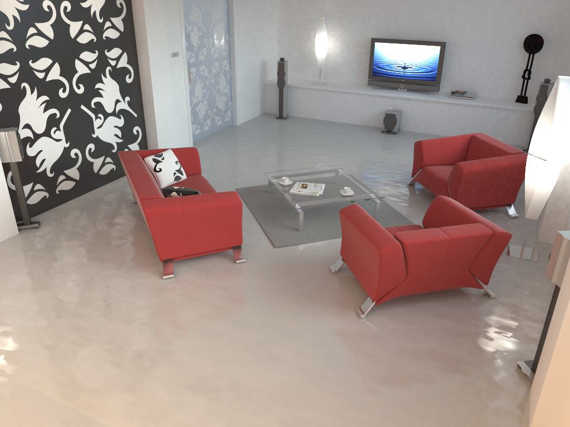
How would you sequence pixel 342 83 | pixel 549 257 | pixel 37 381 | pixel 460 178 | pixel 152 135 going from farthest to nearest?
1. pixel 342 83
2. pixel 152 135
3. pixel 460 178
4. pixel 37 381
5. pixel 549 257

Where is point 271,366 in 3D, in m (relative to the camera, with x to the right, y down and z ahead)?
(-0.09, 1.11, 3.56)

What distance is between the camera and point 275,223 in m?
5.63

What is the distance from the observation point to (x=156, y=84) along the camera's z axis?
22.6 ft

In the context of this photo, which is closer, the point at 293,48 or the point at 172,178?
the point at 172,178

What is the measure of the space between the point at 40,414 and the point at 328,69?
334 inches

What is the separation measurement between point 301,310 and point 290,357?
1.93 ft

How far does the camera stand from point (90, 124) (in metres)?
6.24

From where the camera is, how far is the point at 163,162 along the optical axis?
5623 millimetres

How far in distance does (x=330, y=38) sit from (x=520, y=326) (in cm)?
737

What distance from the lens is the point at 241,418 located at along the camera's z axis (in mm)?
3134

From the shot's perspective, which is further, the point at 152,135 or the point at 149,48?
the point at 152,135

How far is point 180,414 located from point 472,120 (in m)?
7.40

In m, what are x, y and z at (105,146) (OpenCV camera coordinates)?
(-2.38, -0.89, 6.54)

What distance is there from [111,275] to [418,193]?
3977mm

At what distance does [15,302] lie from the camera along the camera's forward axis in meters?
4.24

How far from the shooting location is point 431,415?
3173 millimetres

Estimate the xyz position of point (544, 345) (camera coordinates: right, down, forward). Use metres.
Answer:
(1.67, 0.85, 3.18)

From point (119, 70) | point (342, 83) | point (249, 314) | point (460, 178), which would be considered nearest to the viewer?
point (249, 314)

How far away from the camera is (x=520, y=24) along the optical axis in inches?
328

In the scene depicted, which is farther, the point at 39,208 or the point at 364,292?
the point at 39,208

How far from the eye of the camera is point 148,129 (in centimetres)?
717

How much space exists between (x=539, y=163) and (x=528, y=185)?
275mm
